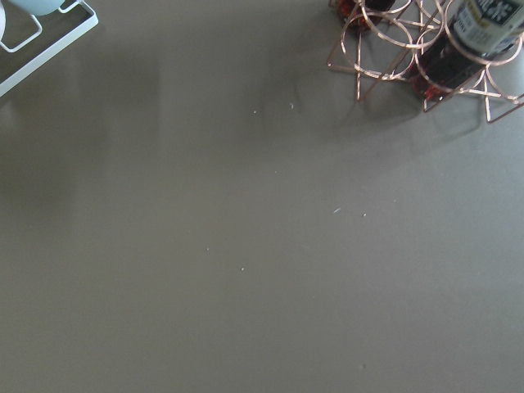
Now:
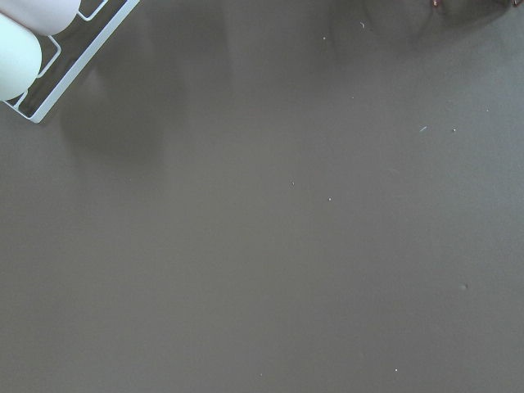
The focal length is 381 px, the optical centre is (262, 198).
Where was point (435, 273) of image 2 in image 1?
[335, 353]
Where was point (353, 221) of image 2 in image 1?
[262, 294]
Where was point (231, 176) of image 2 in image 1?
[143, 235]
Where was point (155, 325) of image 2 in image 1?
out of view
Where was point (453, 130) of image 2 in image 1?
[363, 215]
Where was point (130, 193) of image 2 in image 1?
[27, 242]
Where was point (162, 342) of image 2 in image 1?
out of view
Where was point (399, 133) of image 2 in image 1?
[315, 212]
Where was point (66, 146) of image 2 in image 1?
out of view
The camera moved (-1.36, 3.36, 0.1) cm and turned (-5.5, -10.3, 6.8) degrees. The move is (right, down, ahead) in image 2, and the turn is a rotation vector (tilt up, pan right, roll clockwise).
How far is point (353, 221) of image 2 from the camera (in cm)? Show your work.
In image 1: (262, 294)
Lens distortion: small
Without the rotation = (262, 294) rotated by (5.5, 10.3, -6.8) degrees = (340, 253)
Disparity in y = 253 - 221 = 32 px
Pixels from centre = 253 - 198 = 55 px
Depth = (focal length * move down - pixels from centre * move ahead) / disparity = (381 * 3.36 - 55 * 0.1) / 32 = (1280.16 - 5.5) / 32 = 1274.66 / 32 = 39.8 cm
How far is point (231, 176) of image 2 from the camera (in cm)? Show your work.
In image 1: (143, 235)
Lens distortion: small
Without the rotation = (143, 235) rotated by (5.5, 10.3, -6.8) degrees = (218, 207)
Disparity in y = 207 - 176 = 31 px
Pixels from centre = 207 - 198 = 9 px
Depth = (focal length * move down - pixels from centre * move ahead) / disparity = (381 * 3.36 - 9 * 0.1) / 31 = (1280.16 - 0.9) / 31 = 1279.26 / 31 = 41.3 cm
